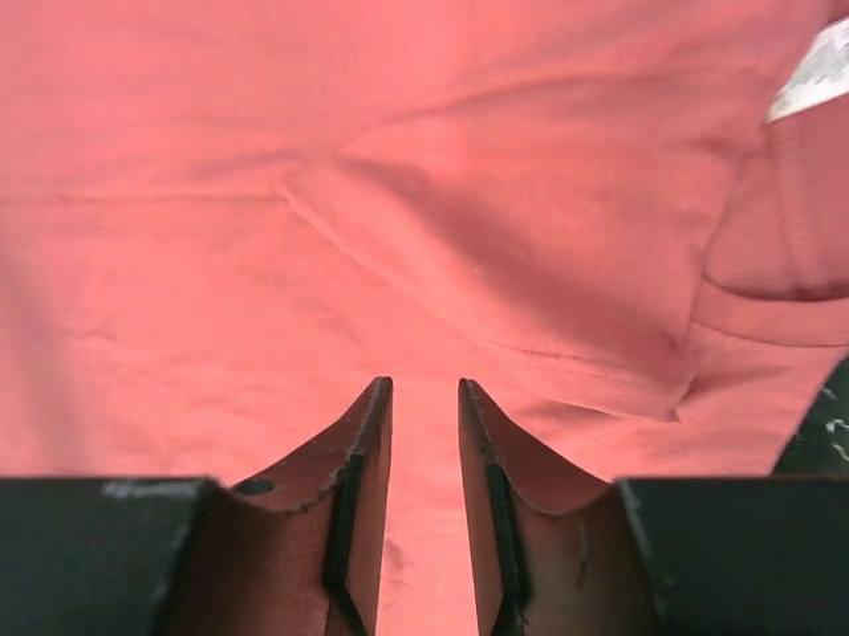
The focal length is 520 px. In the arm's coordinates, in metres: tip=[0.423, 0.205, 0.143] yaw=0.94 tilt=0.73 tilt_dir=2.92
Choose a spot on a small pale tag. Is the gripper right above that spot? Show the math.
Small pale tag: at (820, 78)
Going straight down, the gripper lands at: (499, 321)
Gap right in the image ≈ 0.118 m
Gap up in the image ≈ 0.099 m
Image right, in the arm's axes = (cos(yaw), sin(yaw)) = (cos(0.94), sin(0.94)) = (0.590, 0.808)
Image up, in the arm's axes = (-sin(yaw), cos(yaw)) = (-0.808, 0.590)
Move = gap right · image right + gap up · image up = 0.118 · (0.590, 0.808) + 0.099 · (-0.808, 0.590) = (-0.010, 0.154) m
Target = tip + move = (0.423, 0.205) + (-0.010, 0.154) = (0.413, 0.359) m
Distance to move = √((-0.010)² + 0.154²) = 0.154 m
Lined up (within 0.02 m)? 0.154 ≥ 0.02, so no
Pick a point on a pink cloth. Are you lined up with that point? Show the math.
Pink cloth: at (272, 204)
Going straight down, the gripper lands at: (499, 321)
Gap right in the image ≈ -0.135 m
Gap up in the image ≈ 0.055 m
Image right, in the arm's axes = (cos(yaw), sin(yaw)) = (cos(0.94), sin(0.94)) = (0.590, 0.808)
Image up, in the arm's axes = (-sin(yaw), cos(yaw)) = (-0.808, 0.590)
Move = gap right · image right + gap up · image up = -0.135 · (0.590, 0.808) + 0.055 · (-0.808, 0.590) = (-0.124, -0.077) m
Target = tip + move = (0.423, 0.205) + (-0.124, -0.077) = (0.299, 0.128) m
Distance to move = √((-0.124)² + (-0.077)²) = 0.146 m
Lined up (within 0.02 m)? 0.146 ≥ 0.02, so no
